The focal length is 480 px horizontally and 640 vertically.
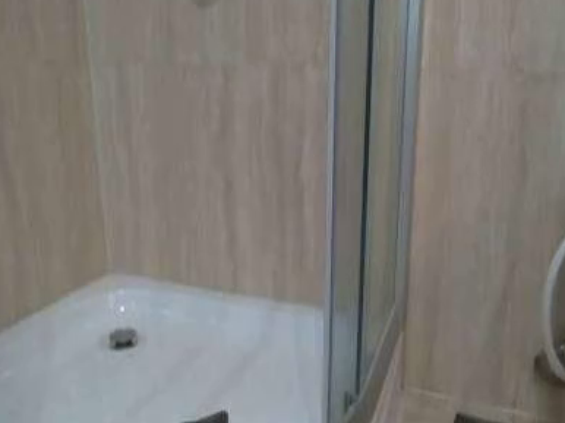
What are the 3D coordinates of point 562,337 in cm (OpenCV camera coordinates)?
(55.3, 18.5, 88.5)

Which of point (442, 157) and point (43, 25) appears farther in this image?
point (43, 25)

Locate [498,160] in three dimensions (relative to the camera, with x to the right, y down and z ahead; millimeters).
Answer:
(420, -75, 907)

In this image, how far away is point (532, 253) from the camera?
903mm

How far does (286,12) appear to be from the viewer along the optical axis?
3.627 feet

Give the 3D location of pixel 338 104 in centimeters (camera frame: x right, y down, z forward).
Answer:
(7.6, -10.5, 64.1)

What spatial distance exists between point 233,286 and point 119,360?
1.009 ft

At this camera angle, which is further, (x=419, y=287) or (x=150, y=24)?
(x=150, y=24)

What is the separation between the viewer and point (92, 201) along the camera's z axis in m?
1.275

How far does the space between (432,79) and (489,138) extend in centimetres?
14.0

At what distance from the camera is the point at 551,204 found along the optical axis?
0.879 metres

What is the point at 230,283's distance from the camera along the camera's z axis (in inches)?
48.44

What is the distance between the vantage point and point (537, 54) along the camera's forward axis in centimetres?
86.0

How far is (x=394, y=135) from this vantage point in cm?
90.9

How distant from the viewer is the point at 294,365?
3.328 ft

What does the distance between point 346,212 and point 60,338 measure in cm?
76.4

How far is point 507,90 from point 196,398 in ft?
2.451

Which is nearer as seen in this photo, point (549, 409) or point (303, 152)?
point (549, 409)

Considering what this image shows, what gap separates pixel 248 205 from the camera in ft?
3.893

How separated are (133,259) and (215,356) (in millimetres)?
380

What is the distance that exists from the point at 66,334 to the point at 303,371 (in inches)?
22.03
